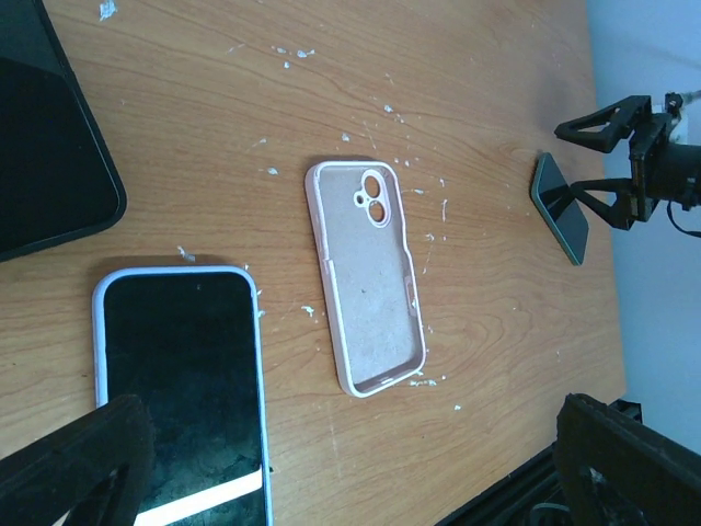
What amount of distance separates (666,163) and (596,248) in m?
0.202

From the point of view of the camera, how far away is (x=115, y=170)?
185 millimetres

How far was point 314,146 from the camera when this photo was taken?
27.6cm

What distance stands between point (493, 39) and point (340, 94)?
255mm

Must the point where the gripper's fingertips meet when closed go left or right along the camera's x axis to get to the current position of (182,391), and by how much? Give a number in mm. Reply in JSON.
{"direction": "left", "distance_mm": 77}

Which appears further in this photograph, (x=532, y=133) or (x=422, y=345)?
(x=532, y=133)

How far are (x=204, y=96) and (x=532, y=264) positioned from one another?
376 mm

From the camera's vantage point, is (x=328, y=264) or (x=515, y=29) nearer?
(x=328, y=264)

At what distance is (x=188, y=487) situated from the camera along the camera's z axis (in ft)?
0.637

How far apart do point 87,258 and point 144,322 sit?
1.47 inches

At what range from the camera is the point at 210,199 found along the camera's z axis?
0.226 m

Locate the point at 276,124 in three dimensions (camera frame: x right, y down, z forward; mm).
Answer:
(-42, -84, 258)

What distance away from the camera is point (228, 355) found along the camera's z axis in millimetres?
212

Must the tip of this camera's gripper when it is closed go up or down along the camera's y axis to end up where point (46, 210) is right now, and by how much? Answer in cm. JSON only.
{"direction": "up", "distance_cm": 5.6}

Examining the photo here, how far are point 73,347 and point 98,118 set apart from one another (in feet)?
0.336

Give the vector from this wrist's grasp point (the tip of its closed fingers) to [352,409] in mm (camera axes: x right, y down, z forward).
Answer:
(2, 59, 183)

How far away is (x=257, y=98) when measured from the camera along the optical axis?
0.251 m

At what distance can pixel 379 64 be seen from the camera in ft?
1.068

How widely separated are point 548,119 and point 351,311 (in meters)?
0.407

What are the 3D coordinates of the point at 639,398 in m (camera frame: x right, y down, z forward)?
(0.450, 0.206, 0.653)

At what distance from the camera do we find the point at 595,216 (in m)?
0.605

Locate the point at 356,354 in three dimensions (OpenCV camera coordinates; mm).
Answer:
(6, 59, 280)

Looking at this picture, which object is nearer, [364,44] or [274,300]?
[274,300]

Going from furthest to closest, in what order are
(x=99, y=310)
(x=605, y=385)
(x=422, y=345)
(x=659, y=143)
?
1. (x=605, y=385)
2. (x=659, y=143)
3. (x=422, y=345)
4. (x=99, y=310)

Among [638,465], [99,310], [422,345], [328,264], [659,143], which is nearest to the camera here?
[638,465]

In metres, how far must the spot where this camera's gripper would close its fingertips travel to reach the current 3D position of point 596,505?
0.049

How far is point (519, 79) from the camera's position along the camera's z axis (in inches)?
19.10
